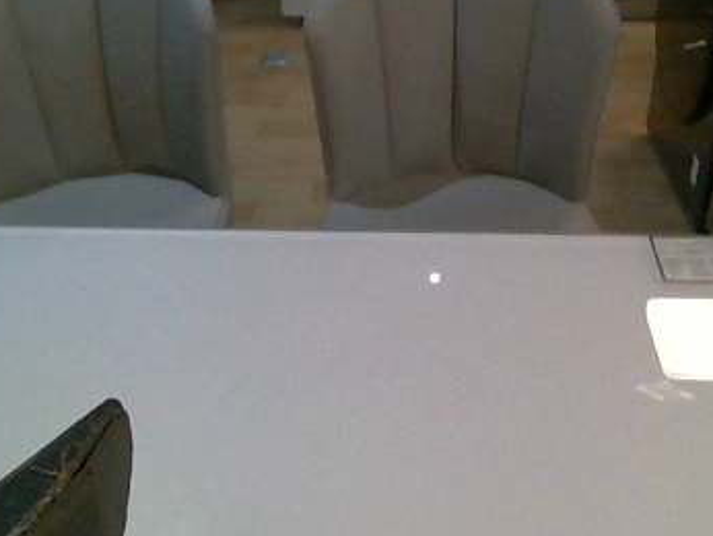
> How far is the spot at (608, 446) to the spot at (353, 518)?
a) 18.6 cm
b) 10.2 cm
a
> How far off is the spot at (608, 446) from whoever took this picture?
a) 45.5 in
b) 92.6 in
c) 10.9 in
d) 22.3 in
d
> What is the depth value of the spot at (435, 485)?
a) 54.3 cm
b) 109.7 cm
a
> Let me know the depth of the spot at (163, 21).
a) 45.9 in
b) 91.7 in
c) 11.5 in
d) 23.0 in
a
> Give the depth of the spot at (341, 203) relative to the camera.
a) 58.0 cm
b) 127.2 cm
b
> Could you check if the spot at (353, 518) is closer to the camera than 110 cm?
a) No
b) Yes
b
